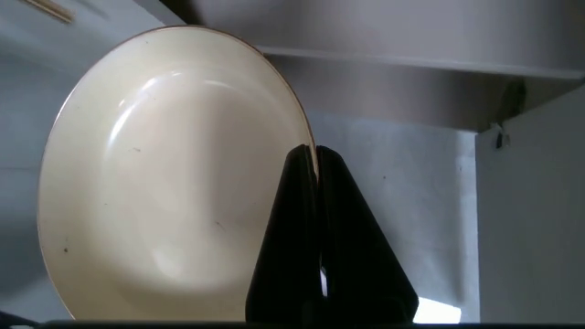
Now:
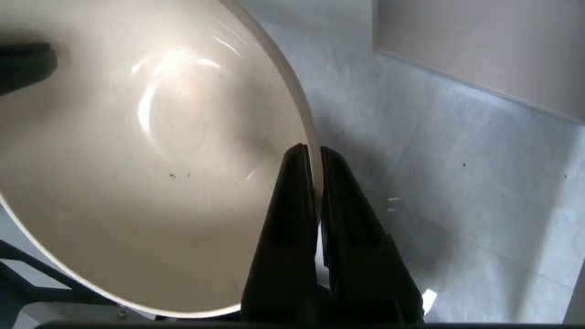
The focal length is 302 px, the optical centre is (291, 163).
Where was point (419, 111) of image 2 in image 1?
[339, 145]
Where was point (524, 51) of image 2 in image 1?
[384, 88]
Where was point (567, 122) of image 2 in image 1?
[447, 128]
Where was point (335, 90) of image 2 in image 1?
hidden
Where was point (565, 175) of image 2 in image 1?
[460, 168]
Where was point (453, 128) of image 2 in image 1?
[368, 151]
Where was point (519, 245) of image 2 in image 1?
[445, 234]
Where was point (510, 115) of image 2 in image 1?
[406, 132]
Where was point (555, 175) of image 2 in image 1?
[453, 171]
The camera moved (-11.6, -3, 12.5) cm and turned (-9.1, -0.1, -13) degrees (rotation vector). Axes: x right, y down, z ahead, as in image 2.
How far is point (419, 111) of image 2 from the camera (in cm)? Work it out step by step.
In image 1: (339, 145)
Lens distortion: small
Without the rotation = (339, 145) rotated by (9.1, 0.1, 13) degrees = (349, 108)
Disparity in x = 349 - 419 = -70 px
Pixels from centre = 349 - 291 = 58 px
Depth = (focal length * move right - pixels from centre * move ahead) / disparity = (302 * (-11.6) - 58 * 12.5) / (-70) = (-3503.2 - 725) / (-70) = -4228.2 / (-70) = 60.4 cm
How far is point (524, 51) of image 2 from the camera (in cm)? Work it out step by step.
In image 1: (384, 88)
Lens distortion: small
Without the rotation = (384, 88) rotated by (9.1, 0.1, 13) degrees = (410, 60)
Disparity in x = 410 - 524 = -114 px
Pixels from centre = 410 - 291 = 119 px
Depth = (focal length * move right - pixels from centre * move ahead) / disparity = (302 * (-11.6) - 119 * 12.5) / (-114) = (-3503.2 - 1487.5) / (-114) = -4990.7 / (-114) = 43.8 cm
